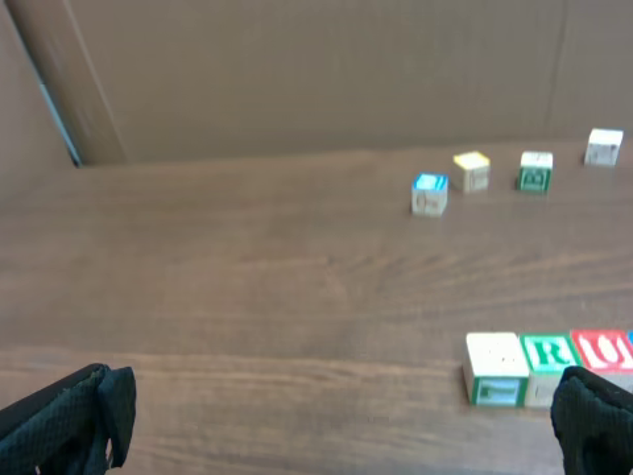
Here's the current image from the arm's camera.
more remote of the spot at pixel (514, 57) and the spot at pixel (58, 436): spot at pixel (514, 57)
the spot at pixel (571, 95) camera distance (cm): 52
camera range to the spot at pixel (148, 56) (cm): 60
depth reading for the spot at pixel (139, 242) (cm): 47
real distance the spot at pixel (514, 57) to the spot at pixel (212, 54) (cm): 39
the spot at pixel (106, 46) z-depth (cm): 60
